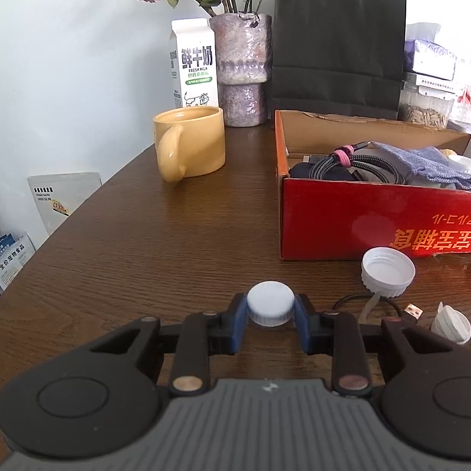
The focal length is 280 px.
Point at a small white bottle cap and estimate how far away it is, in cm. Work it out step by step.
Position in the image: (270, 309)
Opposite edges: (270, 280), (270, 327)
Size in pixels = 327 - 280 = 47 px
Actual size ≈ 2.4 cm
Depth = focal length · actual size / size in pixels = 280 · 2.4 / 47 = 14.3 cm
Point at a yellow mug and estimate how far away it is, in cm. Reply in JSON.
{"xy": [190, 146], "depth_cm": 32.3}
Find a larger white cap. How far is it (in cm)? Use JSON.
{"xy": [388, 272], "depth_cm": 19.1}
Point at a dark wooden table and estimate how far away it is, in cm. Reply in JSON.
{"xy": [140, 243], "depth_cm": 23.9}
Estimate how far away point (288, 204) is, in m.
0.187
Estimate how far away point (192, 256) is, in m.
0.226
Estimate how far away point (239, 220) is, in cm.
27.1
